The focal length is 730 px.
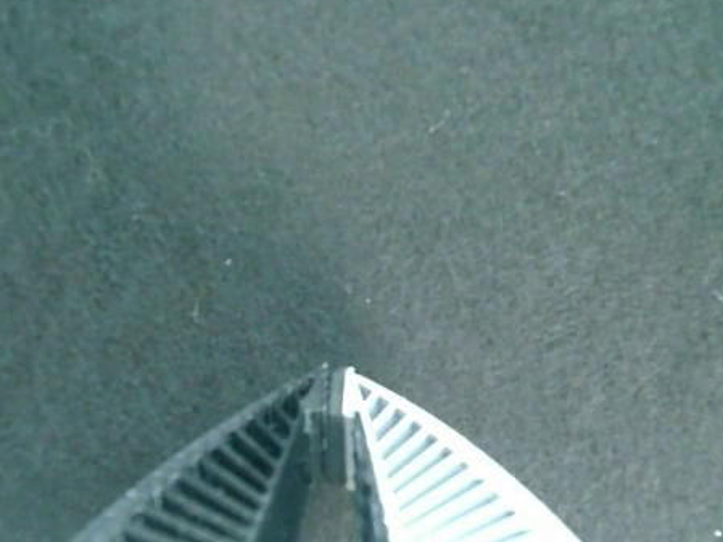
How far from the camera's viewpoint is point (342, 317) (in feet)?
0.519

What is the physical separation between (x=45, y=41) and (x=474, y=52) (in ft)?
0.301

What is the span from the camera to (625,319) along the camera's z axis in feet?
0.512

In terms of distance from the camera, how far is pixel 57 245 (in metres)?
0.160

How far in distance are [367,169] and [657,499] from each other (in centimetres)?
9.4

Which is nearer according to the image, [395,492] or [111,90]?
[395,492]

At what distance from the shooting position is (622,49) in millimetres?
156

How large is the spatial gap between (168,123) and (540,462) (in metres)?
0.108

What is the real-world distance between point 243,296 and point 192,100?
4.4 cm

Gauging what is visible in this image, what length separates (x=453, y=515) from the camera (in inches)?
3.77

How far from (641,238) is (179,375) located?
104 mm

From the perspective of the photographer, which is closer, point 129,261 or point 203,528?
point 203,528

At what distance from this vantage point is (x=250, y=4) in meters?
0.158

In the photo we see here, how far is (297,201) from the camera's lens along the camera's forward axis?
6.24 inches

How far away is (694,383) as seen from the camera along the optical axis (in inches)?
6.13

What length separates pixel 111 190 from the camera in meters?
0.160

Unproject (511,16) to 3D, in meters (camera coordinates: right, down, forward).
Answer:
(0.032, -0.054, 0.156)

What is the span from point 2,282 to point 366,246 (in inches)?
3.10

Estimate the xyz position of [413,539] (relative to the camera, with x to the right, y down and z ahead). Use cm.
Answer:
(0.6, 3.4, 9.2)

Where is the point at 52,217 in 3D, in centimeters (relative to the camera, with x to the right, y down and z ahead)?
(-6.6, -1.1, 16.0)

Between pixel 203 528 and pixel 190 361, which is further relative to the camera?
pixel 190 361
